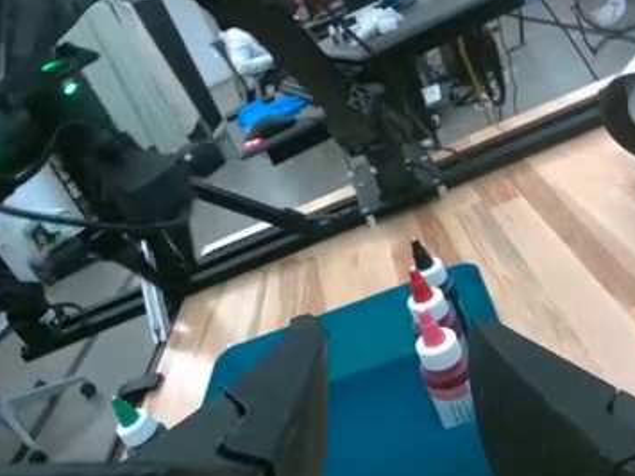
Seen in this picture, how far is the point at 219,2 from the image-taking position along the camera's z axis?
2.035 ft

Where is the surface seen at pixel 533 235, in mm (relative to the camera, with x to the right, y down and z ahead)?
(235, -3, 618)

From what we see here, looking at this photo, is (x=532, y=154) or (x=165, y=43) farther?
(x=165, y=43)

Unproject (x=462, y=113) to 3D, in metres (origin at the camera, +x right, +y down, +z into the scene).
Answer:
(0.835, -0.714, 3.295)

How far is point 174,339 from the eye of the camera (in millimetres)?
777

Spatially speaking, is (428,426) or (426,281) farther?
(428,426)

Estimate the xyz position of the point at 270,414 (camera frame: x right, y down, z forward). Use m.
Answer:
(-0.005, 0.021, 0.069)

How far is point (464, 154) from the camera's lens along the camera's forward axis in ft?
2.767

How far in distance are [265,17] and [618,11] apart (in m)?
4.046

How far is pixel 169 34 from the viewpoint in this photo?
486.0 centimetres

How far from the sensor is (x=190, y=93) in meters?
5.057

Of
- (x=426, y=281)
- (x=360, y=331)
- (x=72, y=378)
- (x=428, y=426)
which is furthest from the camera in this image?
(x=72, y=378)

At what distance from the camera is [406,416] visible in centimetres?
46.8

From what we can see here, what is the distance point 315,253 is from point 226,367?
1.021ft

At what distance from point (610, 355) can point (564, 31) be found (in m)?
4.115

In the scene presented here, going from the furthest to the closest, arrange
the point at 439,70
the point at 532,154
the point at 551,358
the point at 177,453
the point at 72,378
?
the point at 439,70
the point at 72,378
the point at 532,154
the point at 551,358
the point at 177,453

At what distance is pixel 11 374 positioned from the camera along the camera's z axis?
3.194 meters

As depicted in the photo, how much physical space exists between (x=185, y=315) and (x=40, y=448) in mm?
2055

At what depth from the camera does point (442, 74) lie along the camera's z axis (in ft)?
11.623

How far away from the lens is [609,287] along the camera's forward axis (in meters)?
0.495

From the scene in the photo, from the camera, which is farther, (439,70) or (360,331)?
(439,70)

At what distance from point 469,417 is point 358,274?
34.5 cm

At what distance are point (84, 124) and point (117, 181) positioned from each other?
0.051 meters
